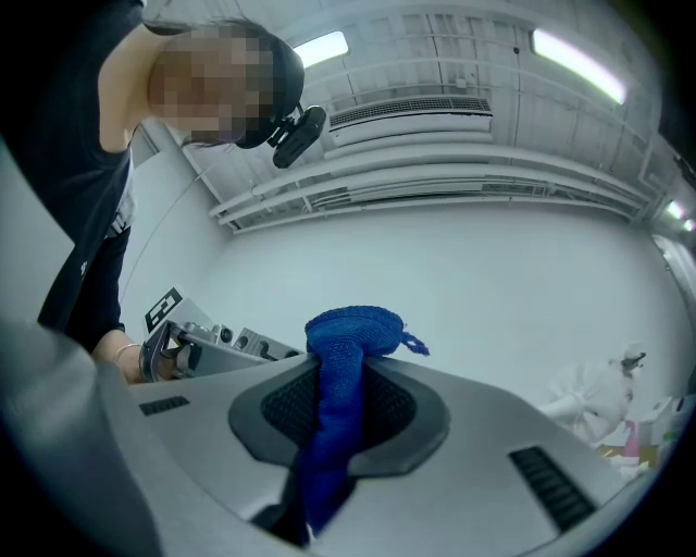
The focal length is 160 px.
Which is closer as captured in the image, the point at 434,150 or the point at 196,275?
the point at 434,150

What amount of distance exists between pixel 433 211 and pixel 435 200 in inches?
3.77

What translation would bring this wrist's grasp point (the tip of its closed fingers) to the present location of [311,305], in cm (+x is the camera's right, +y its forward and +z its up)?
(-21.7, 97.9, -15.5)

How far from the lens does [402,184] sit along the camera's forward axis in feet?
4.29

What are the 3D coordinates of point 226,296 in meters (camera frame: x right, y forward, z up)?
(-1.183, 1.437, -0.222)

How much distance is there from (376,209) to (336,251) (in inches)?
23.80

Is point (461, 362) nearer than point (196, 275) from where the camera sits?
Yes

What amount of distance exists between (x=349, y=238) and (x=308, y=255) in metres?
0.38

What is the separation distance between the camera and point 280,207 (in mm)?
2058

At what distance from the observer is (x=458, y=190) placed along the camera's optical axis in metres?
1.21

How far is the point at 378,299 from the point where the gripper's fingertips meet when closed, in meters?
0.89

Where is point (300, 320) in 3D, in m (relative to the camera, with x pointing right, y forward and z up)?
(-0.288, 1.036, -0.302)

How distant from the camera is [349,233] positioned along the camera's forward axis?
55.34 inches

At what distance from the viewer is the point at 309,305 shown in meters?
1.09

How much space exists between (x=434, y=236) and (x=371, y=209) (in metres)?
0.62

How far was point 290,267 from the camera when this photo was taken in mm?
1380

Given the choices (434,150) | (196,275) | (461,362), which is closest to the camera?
(461,362)

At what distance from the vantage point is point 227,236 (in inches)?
85.12

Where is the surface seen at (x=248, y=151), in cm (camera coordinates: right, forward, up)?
(-110.6, 146.9, 141.2)

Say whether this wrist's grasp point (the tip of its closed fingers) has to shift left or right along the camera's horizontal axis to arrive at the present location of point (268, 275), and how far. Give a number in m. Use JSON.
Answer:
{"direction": "left", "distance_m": 0.685}

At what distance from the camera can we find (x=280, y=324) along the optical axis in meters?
1.06

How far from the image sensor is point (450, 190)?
4.052 ft

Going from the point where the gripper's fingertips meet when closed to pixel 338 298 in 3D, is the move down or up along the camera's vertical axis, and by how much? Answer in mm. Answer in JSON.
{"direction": "down", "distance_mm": 104}

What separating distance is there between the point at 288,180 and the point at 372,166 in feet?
2.53

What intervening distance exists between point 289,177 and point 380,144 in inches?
33.22

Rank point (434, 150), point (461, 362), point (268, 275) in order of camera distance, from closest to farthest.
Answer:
point (461, 362)
point (434, 150)
point (268, 275)

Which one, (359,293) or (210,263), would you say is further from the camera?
(210,263)
